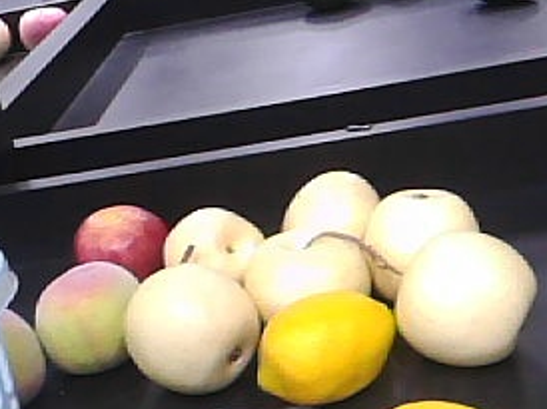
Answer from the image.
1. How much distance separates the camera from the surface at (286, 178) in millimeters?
The surface at (286, 178) has a depth from the camera of 825 millimeters.
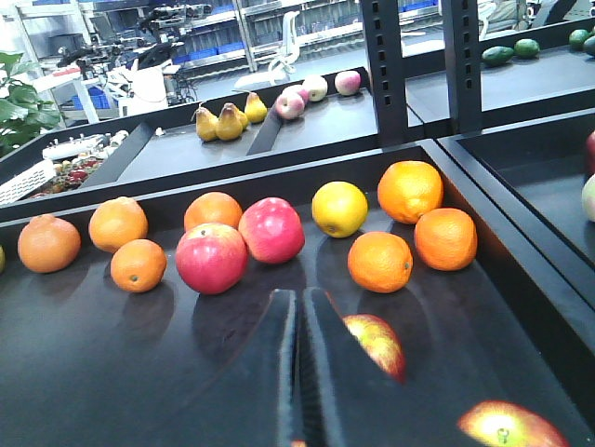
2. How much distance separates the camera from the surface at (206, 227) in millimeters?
The surface at (206, 227) has a depth from the camera of 625 millimeters.
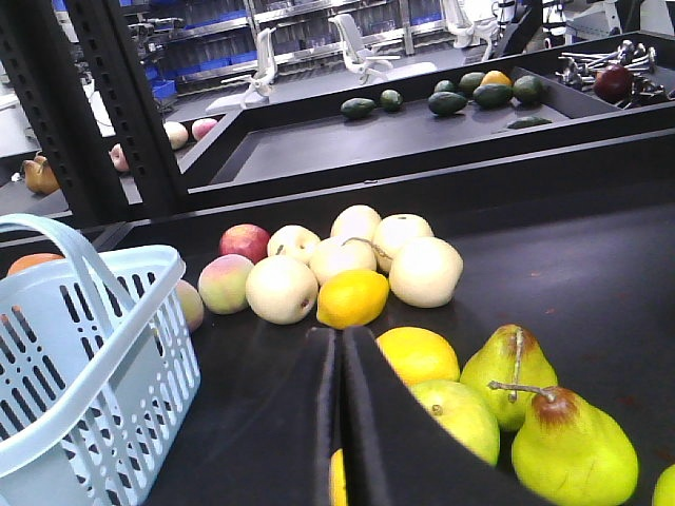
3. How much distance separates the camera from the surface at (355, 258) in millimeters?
The surface at (355, 258) has a depth from the camera of 633 millimeters.
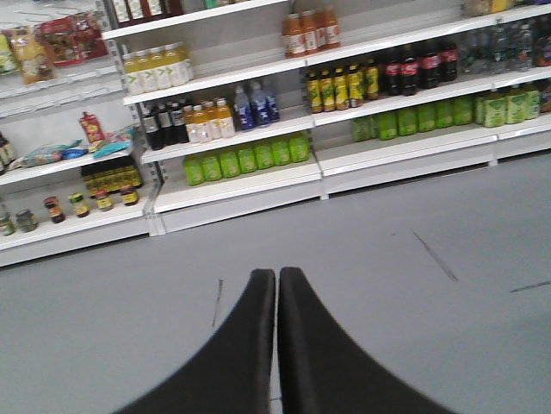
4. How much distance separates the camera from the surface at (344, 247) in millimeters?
The surface at (344, 247) has a depth from the camera of 1810 millimeters.
